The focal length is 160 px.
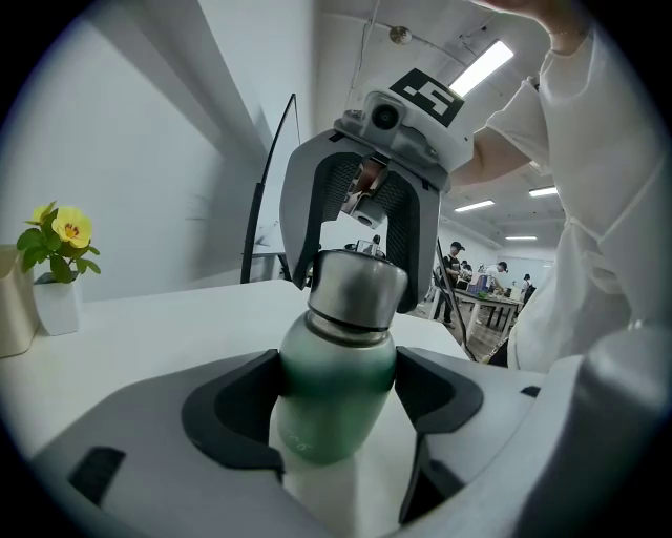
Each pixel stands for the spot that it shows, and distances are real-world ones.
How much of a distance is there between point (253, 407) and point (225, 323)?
221 millimetres

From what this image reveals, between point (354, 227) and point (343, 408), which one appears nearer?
point (343, 408)

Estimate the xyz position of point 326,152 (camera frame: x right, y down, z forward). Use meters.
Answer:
(-0.007, -0.078, 0.092)

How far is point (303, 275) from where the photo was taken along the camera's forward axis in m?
0.08

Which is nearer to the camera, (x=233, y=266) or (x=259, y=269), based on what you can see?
(x=233, y=266)

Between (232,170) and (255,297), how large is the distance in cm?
87.9

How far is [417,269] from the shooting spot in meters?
0.09

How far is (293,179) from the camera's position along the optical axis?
3.39 inches

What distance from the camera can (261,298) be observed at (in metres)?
0.38

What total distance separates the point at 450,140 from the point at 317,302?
0.15 meters

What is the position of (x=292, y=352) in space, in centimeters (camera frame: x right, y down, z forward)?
(-2.5, 4.8, 8.3)

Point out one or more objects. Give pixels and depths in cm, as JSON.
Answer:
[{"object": "green bottle", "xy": [331, 369], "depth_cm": 7.3}, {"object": "steel lid", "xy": [354, 285], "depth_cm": 7.7}]

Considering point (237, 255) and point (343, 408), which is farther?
point (237, 255)

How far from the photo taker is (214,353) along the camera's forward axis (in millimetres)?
156

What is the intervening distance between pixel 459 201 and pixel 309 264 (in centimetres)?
577.5

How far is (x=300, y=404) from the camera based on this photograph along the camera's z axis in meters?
0.08

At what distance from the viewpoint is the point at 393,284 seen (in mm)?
81

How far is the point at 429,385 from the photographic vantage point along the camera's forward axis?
64 millimetres
